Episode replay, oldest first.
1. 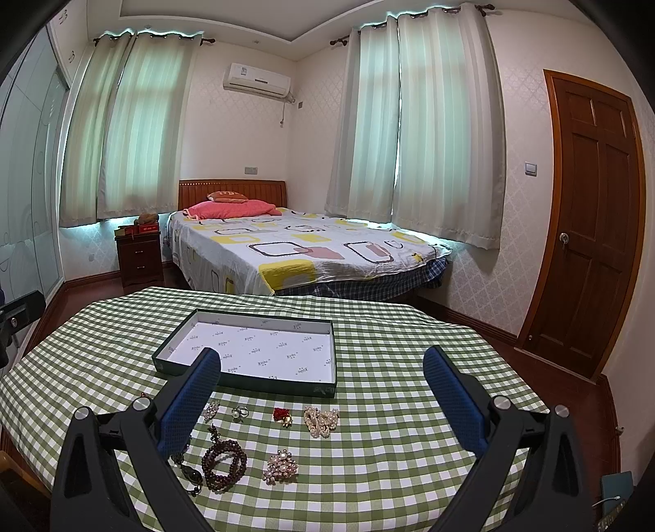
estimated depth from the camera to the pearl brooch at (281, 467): 0.24 m.
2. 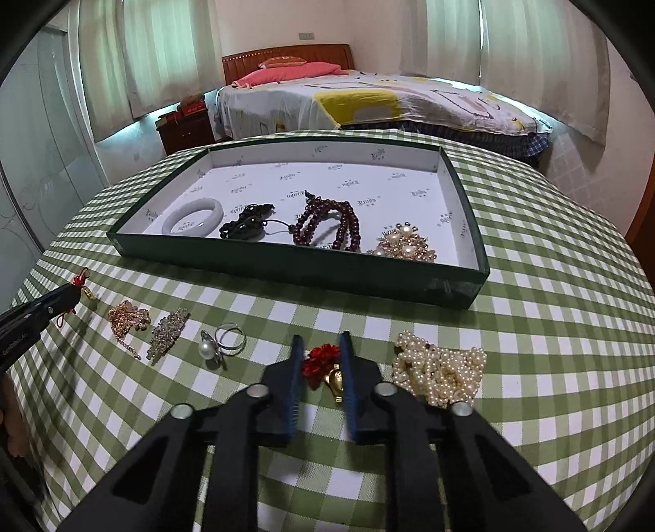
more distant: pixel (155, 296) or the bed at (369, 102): The bed at (369, 102).
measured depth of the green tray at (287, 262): 0.15 m.
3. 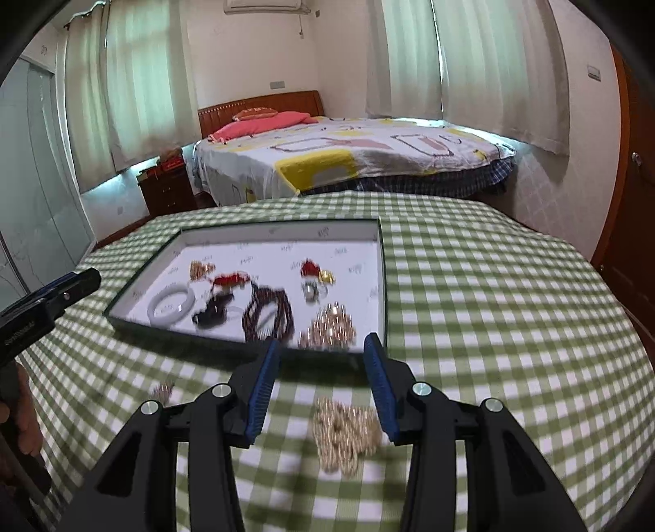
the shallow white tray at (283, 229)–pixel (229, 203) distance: 0.85 m.
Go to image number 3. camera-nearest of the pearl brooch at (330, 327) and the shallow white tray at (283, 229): The pearl brooch.
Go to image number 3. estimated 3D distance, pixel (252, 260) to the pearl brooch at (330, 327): 0.17 m.
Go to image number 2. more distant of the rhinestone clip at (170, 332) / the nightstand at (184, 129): The nightstand.
